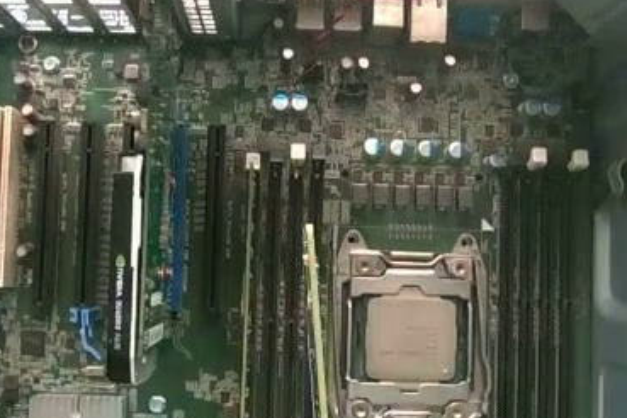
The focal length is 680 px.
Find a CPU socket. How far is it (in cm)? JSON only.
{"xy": [410, 310], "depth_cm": 32.4}
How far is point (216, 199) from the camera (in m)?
0.327
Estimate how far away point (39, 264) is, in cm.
32.0
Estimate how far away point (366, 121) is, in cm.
33.5
